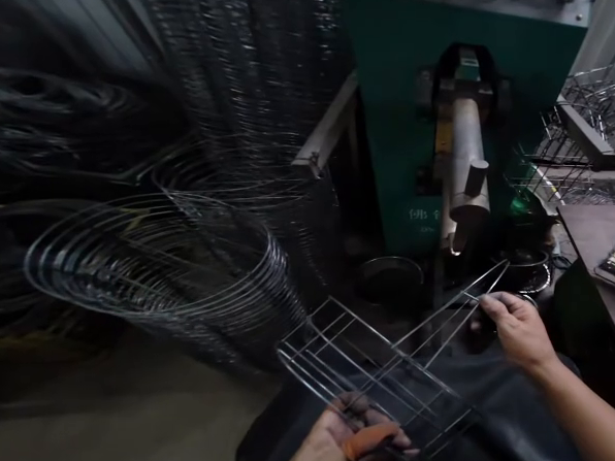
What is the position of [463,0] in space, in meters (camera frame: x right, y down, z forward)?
(0.184, -0.424, 0.396)

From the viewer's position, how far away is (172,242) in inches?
33.01

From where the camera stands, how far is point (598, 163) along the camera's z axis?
1.052 feet

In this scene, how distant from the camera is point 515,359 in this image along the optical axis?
29.0 centimetres

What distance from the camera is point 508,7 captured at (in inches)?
14.76

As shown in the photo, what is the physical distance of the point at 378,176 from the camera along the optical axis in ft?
2.609

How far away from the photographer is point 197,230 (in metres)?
0.799

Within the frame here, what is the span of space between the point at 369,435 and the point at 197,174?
2.369ft

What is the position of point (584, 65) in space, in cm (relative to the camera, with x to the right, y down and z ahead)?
(83.5, -75.4, 79.9)

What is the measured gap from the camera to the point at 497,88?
0.446 metres

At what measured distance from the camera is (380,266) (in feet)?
3.591

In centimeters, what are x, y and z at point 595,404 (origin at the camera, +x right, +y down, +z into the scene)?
(24.6, 22.9, 24.1)

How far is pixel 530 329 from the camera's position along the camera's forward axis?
28.8 centimetres
